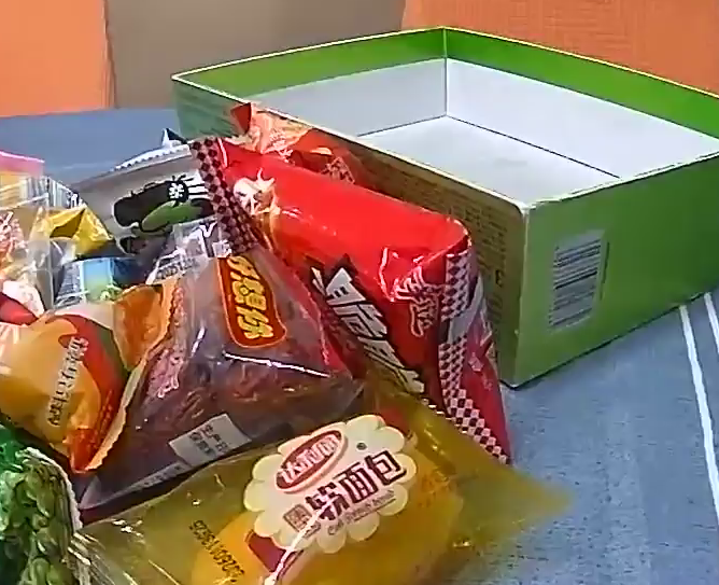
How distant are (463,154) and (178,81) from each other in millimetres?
175

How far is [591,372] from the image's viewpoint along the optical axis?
28.0 centimetres

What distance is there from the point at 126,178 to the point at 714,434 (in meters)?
0.240

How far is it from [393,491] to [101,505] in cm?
8.5

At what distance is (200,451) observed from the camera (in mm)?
212

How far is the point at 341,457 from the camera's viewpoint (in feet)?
0.580

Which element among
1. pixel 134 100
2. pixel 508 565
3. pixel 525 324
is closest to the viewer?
pixel 508 565

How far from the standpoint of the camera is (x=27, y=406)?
0.684 feet

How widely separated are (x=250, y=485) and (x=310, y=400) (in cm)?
3.7

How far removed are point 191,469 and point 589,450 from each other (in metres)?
0.123

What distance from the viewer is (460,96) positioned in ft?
1.768

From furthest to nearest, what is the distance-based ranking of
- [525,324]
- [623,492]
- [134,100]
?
[134,100] → [525,324] → [623,492]

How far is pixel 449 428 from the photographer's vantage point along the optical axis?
20.6cm

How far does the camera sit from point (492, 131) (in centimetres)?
52.4

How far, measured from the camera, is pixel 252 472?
0.180m

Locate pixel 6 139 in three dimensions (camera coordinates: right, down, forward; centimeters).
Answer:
(-27.6, -12.9, 59.2)

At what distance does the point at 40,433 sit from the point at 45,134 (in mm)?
445

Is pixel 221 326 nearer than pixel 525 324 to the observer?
Yes

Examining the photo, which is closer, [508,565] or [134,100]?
[508,565]

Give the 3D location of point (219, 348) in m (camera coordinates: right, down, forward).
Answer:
(-0.037, 0.015, 0.212)

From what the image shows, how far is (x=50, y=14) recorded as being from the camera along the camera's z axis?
39.14 inches

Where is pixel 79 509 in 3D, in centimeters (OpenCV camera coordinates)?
(-7.5, 5.7, 20.0)
